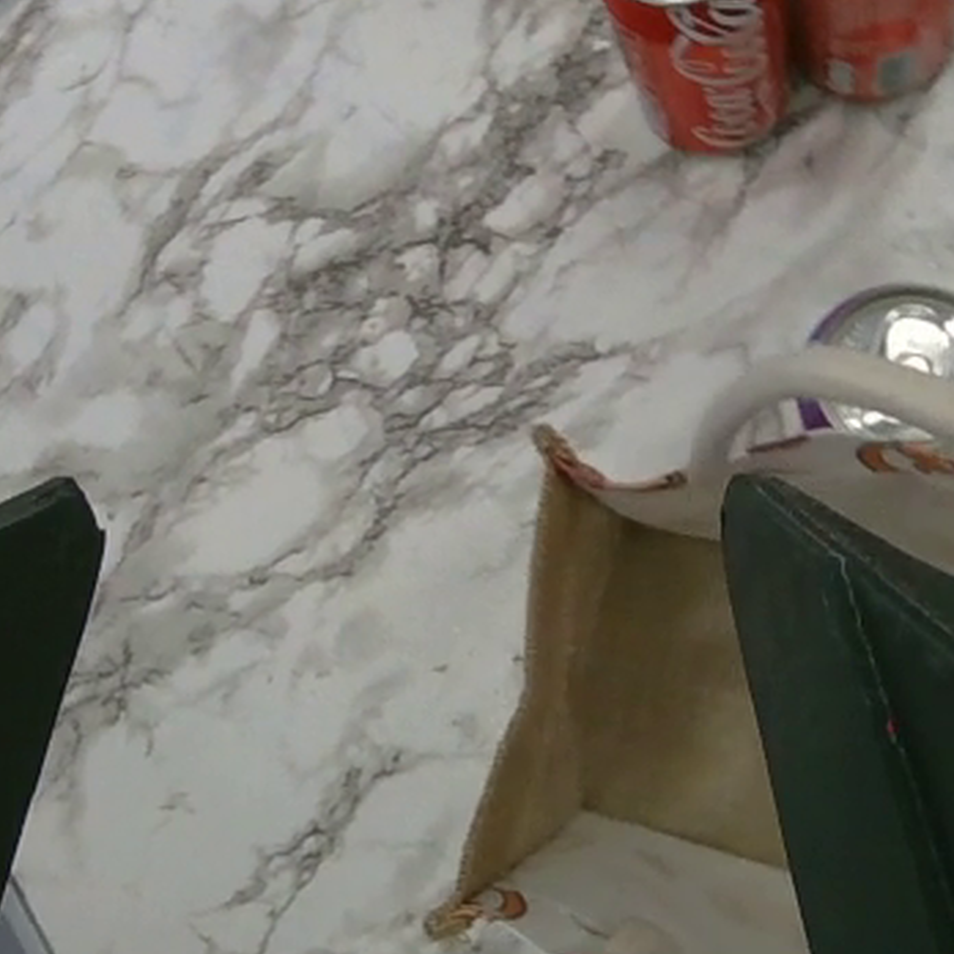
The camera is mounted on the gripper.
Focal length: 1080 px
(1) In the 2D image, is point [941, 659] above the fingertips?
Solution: no
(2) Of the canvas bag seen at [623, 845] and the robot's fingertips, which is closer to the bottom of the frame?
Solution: the canvas bag seen at [623, 845]
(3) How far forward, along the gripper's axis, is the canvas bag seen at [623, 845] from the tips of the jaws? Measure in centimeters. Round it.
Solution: approx. 3 cm
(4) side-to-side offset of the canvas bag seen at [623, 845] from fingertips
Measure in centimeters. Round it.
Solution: right: 6 cm
